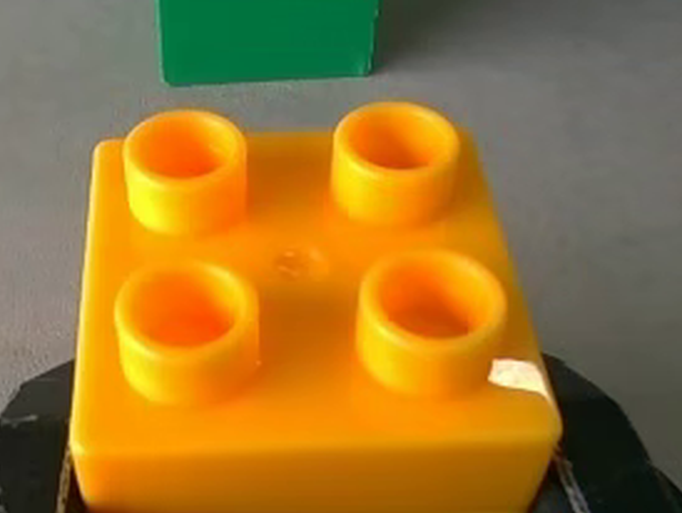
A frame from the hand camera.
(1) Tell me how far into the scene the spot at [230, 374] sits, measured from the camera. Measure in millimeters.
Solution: around 67 millimetres
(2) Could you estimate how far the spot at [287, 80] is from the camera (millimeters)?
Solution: around 150 millimetres
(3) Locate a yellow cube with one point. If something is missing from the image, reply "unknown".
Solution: [307, 377]
